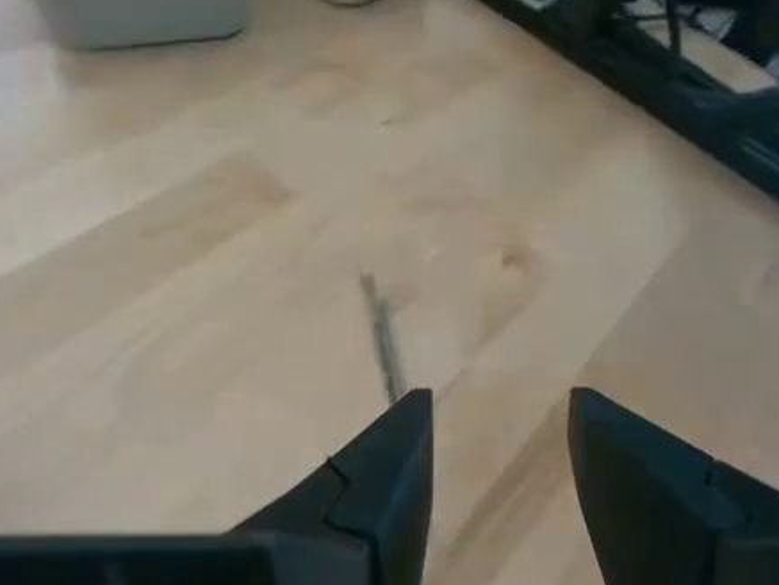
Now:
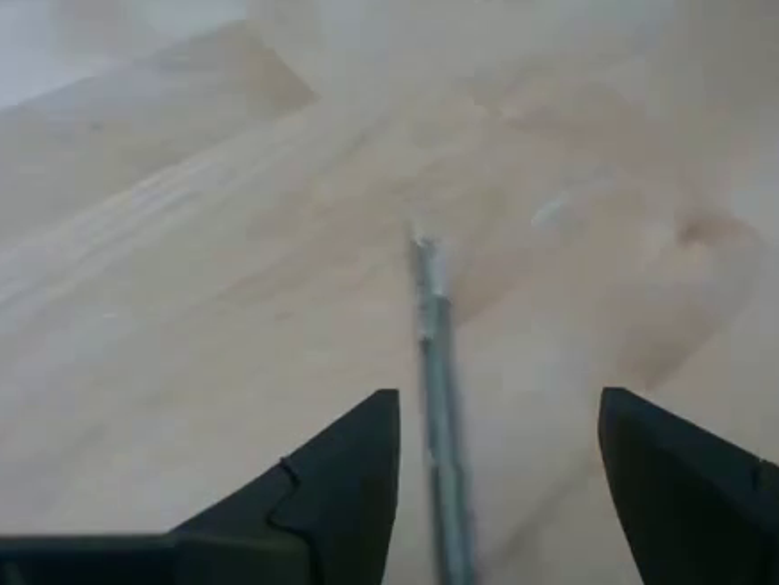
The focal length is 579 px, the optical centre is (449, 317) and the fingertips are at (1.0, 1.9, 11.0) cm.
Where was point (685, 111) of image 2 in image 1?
[504, 189]
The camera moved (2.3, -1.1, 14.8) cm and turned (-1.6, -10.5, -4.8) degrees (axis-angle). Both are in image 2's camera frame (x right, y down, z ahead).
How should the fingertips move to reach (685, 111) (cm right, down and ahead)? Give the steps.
Same point in image 1: (504, 189)
Lens distortion: small
With the camera's turn undone = (504, 189) rotated by (1.6, 10.5, 4.8) degrees = (627, 177)
Disparity in y = 177 - 111 = 66 px
Pixels from centre = 177 - 317 = -140 px
Depth = (focal length * move down - pixels from centre * move ahead) / disparity = (579 * (-1.1) - (-140) * 14.8) / 66 = (-636.9 - (-2072)) / 66 = 1435.1 / 66 = 21.7 cm
Right of the camera = (x - centre x) * depth / focal length = (685 - 449) * 21.7 / 579 = 8.8 cm
Down from the camera = (y - centre y) * depth / focal length = (111 - 317) * 21.7 / 579 = -7.7 cm
Offset = (right, down, depth) - fingertips = (8.8, -7.7, 21.7) - (1.0, 1.9, 11.0) = (7.8, -9.6, 10.7) cm
Would the fingertips close on that exact spot? no
